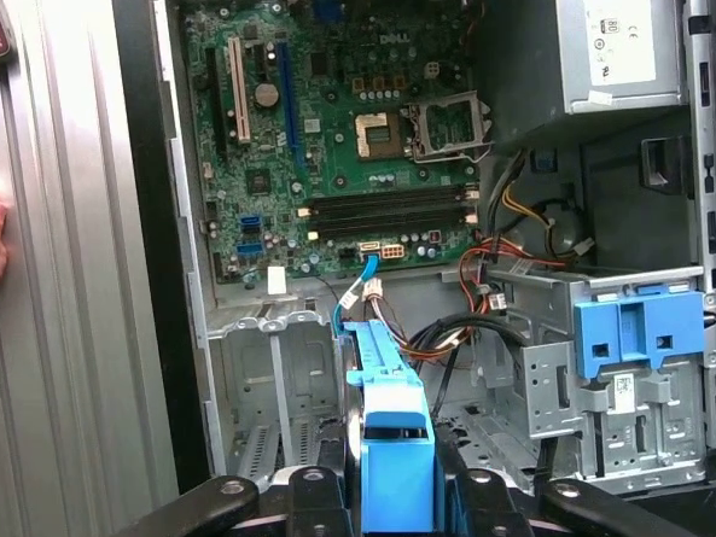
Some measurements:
Does the spot at pixel (448,476) appear closer to the camera than the spot at pixel (219,182) in this picture? Write 1 for yes and 0 for no.

1

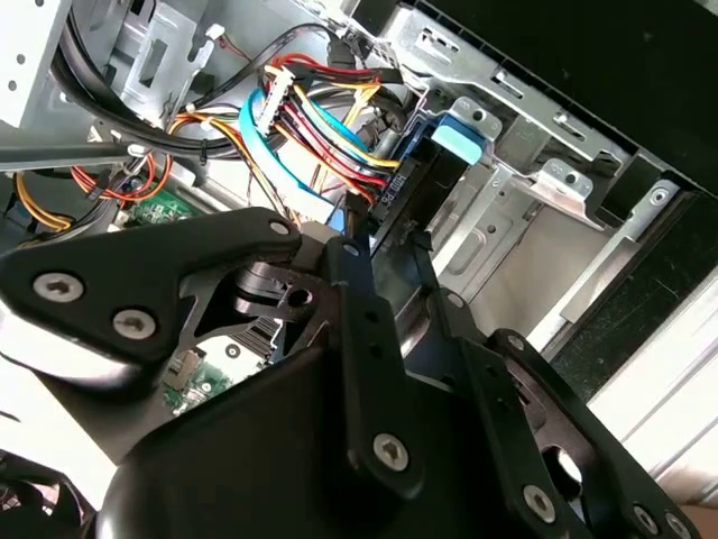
Does the spot at pixel (340,314) appear closer to the camera than the spot at pixel (448,172) in this picture? Write 1 for yes and 0 for no.

1

